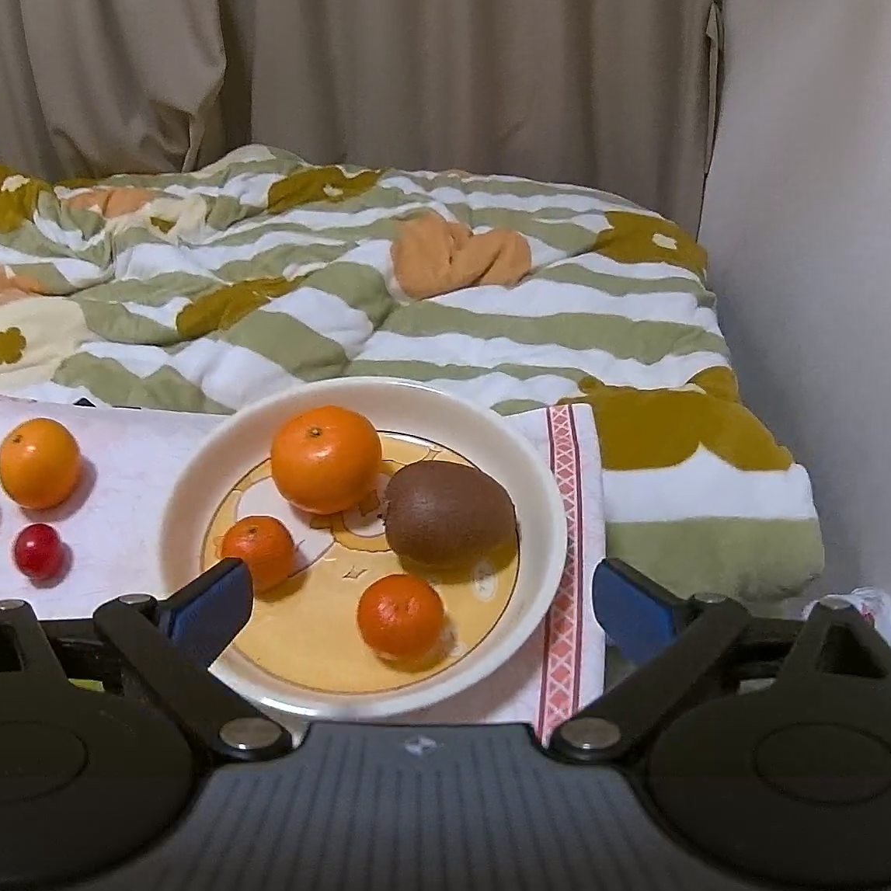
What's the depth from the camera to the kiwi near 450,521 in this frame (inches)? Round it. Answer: 10in
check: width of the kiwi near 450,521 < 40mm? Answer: no
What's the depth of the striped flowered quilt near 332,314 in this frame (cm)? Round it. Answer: 73cm
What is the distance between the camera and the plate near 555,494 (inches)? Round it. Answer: 11in
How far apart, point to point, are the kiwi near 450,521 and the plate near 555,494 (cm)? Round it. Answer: 6cm
